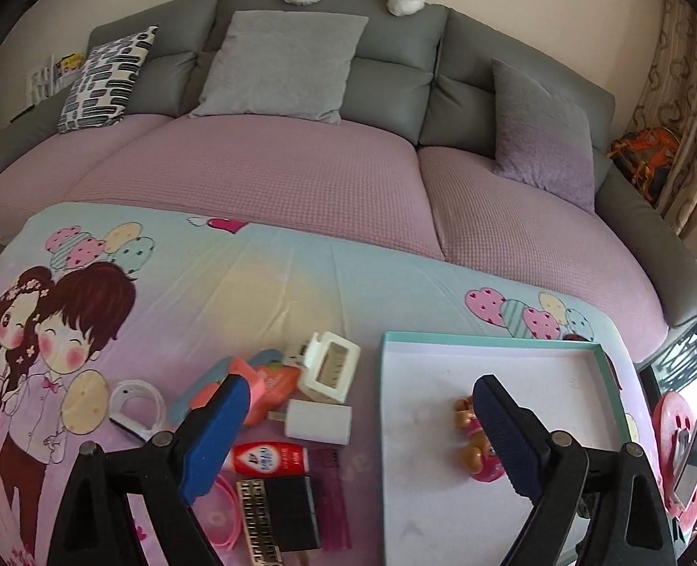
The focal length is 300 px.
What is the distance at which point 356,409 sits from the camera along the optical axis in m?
0.22

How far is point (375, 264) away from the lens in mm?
340

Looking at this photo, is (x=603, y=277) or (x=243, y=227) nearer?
(x=243, y=227)

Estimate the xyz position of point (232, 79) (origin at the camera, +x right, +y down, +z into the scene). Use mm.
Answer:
(-301, -527, 586)

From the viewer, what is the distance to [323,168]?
485mm

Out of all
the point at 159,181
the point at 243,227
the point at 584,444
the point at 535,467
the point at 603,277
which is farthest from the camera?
the point at 603,277

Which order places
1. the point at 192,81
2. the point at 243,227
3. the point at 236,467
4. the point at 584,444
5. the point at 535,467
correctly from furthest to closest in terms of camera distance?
the point at 192,81 → the point at 243,227 → the point at 584,444 → the point at 236,467 → the point at 535,467

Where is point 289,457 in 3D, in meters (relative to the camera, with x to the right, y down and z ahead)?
(-0.042, 0.119, 0.174)

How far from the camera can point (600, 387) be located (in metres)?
0.25

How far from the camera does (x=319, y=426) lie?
0.18 metres

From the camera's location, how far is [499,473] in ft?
0.53

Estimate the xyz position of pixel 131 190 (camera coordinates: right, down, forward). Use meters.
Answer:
(-0.373, -0.163, 0.388)

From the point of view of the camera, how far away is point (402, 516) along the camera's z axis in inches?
6.41

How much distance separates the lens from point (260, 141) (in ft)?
1.73

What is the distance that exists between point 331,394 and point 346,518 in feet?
0.32

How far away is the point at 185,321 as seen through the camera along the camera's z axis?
24.5 cm

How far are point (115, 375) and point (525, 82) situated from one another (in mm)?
1069

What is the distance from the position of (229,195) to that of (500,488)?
1.590 feet

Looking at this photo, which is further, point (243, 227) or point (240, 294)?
point (243, 227)

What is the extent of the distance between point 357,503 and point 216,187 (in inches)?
17.57

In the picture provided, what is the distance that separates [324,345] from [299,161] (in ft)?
1.24

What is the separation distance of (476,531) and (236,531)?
180 mm

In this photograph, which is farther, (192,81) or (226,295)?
(192,81)
